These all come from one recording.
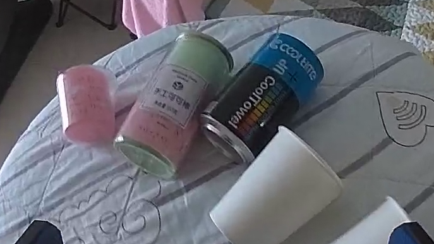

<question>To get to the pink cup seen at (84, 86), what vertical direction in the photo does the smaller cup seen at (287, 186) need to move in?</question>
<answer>up</answer>
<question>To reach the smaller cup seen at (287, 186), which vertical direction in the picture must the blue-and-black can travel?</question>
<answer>down</answer>
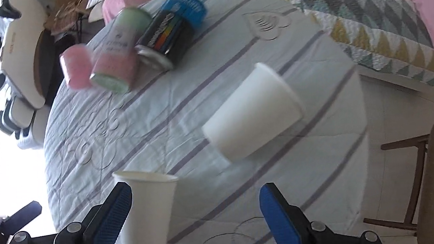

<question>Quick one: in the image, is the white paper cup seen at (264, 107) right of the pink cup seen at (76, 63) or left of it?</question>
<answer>right</answer>
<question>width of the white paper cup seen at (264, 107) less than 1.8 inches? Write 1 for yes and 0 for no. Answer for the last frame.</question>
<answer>0</answer>
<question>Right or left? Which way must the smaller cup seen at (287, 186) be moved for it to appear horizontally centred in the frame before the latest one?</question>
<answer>left</answer>
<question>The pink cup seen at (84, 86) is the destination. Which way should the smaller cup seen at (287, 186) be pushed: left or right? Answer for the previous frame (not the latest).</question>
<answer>left</answer>
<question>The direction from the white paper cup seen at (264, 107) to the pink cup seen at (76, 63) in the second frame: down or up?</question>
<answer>up</answer>
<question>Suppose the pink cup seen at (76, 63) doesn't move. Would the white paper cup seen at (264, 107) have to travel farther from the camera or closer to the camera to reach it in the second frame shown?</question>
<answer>farther</answer>
